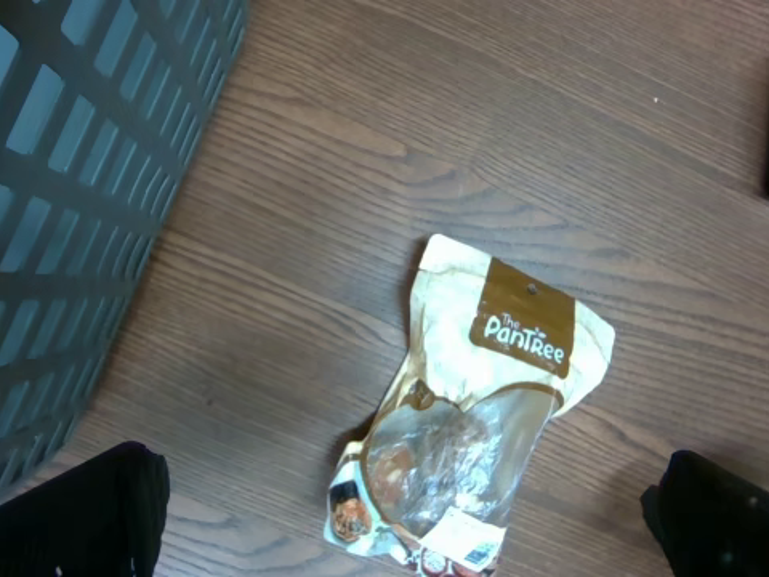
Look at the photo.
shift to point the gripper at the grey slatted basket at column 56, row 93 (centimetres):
left by 11; up by 6
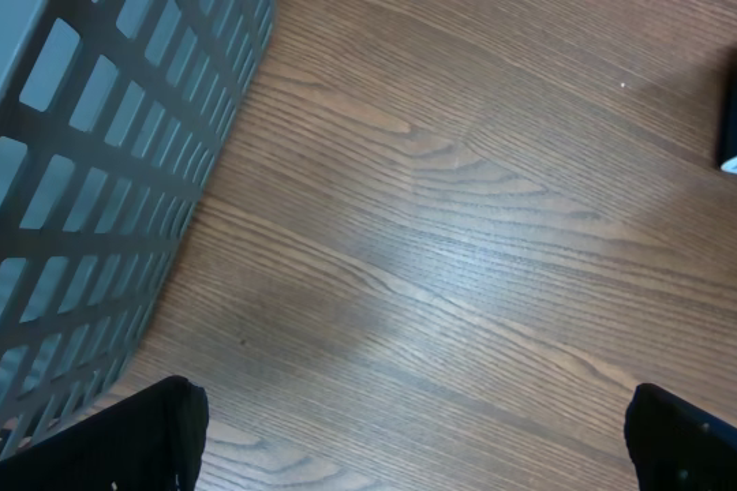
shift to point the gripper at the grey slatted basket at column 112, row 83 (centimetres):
left by 11; up by 6
